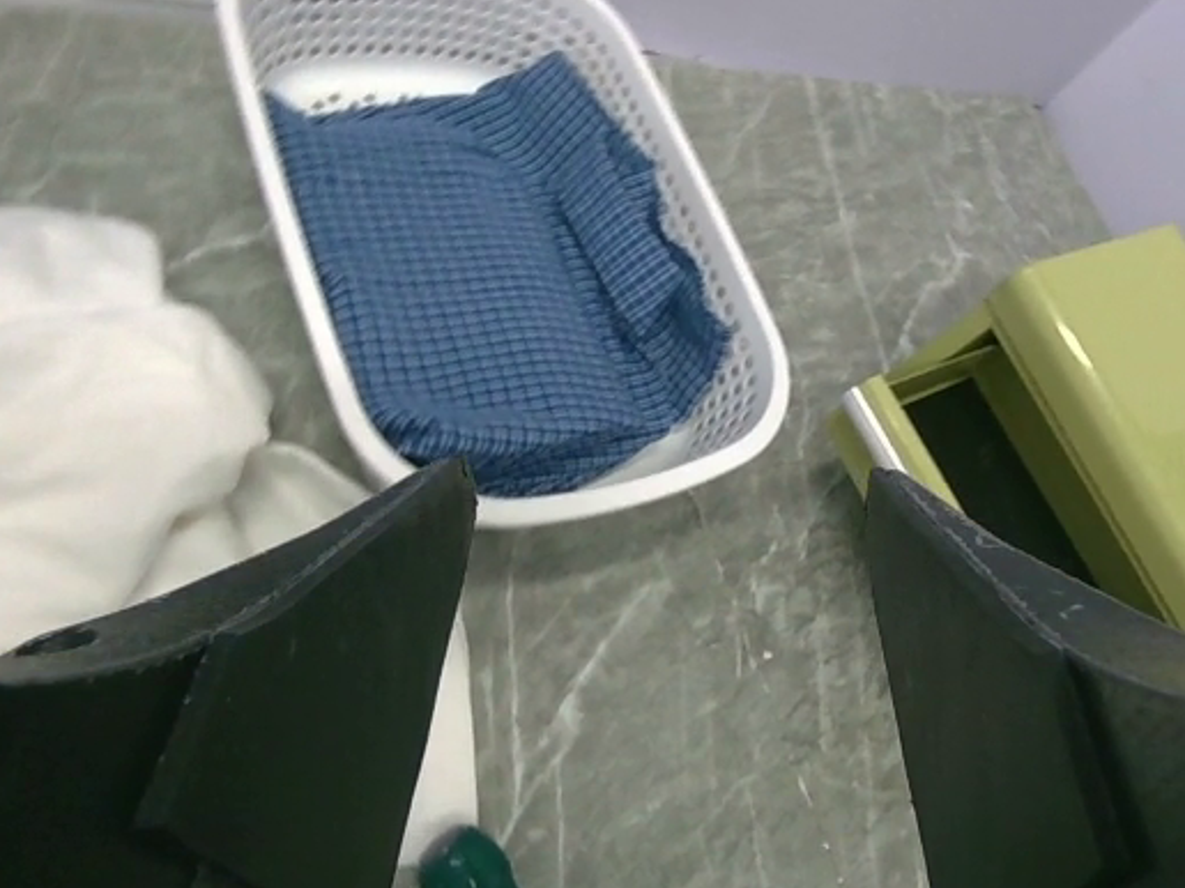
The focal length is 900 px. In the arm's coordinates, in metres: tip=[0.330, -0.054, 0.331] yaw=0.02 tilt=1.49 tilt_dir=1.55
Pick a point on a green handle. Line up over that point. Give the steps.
Green handle: at (468, 884)
Spot straight below the gripper: (368, 788)
Offset right in the picture: about 0.042 m
Offset up in the picture: about -0.036 m
Picture right, in the arm's axes = (cos(yaw), sin(yaw)) = (cos(0.02), sin(0.02)) = (1.000, 0.020)
Picture up, in the arm's axes = (-sin(yaw), cos(yaw)) = (-0.020, 1.000)
Move = offset right * picture right + offset up * picture up = 0.042 * (1.000, 0.020) + (-0.036) * (-0.020, 1.000) = (0.043, -0.035) m
Goal = tip + move = (0.330, -0.054) + (0.043, -0.035) = (0.373, -0.089) m
Length of the move = sqrt(0.043^2 + (-0.035)^2) = 0.055 m
Lined up already (within 0.02 m)? 0.055 >= 0.02, so no
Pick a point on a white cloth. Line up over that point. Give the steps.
White cloth: at (132, 475)
Spot straight below the gripper: (368, 788)
Offset right in the picture: about -0.120 m
Offset up in the picture: about 0.093 m
Picture right, in the arm's axes = (cos(yaw), sin(yaw)) = (cos(0.02), sin(0.02)) = (1.000, 0.020)
Picture up, in the arm's axes = (-sin(yaw), cos(yaw)) = (-0.020, 1.000)
Move = offset right * picture right + offset up * picture up = -0.120 * (1.000, 0.020) + 0.093 * (-0.020, 1.000) = (-0.122, 0.091) m
Goal = tip + move = (0.330, -0.054) + (-0.122, 0.091) = (0.208, 0.037) m
Length of the move = sqrt((-0.122)^2 + 0.091^2) = 0.152 m
Lined up already (within 0.02 m)? 0.152 >= 0.02, so no
